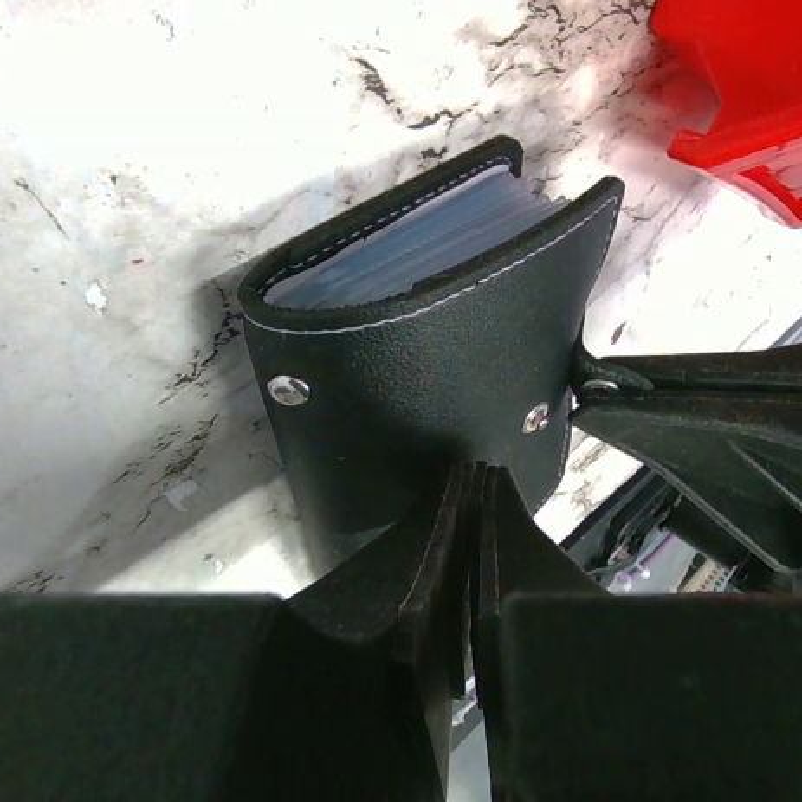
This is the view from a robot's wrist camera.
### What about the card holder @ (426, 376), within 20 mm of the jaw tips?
No

